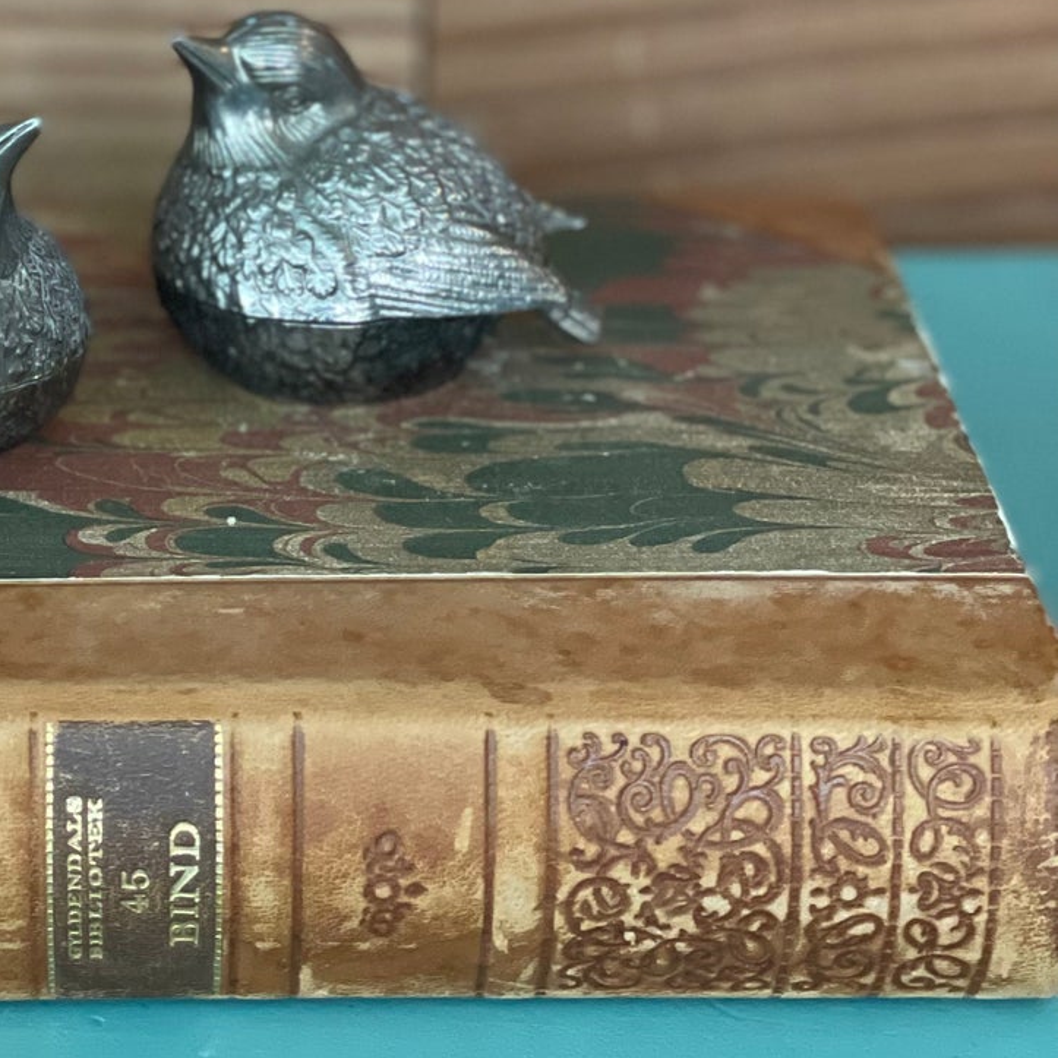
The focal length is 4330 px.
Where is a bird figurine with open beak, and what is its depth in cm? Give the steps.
Position in the image: (337, 224)
Opposite edges: (173, 44), (591, 337)
Apparent size = √((591 - 173)² + (337 - 44)²) = 510 px
Real size ≈ 5.5 cm
Depth = focal length × real size / apparent size = 4330 × 5.5 / 510 = 46.7 cm
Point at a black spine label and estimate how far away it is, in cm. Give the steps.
Position in the image: (135, 859)
Opposite edges: (135, 994), (136, 723)
Apparent size = √((136 - 135)² + (994 - 723)²) = 271 px
Real size ≈ 2.6 cm
Depth = focal length × real size / apparent size = 4330 × 2.6 / 271 = 41.5 cm
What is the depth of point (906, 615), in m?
0.431
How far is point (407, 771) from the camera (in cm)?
42.0
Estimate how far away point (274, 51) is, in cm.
46.9
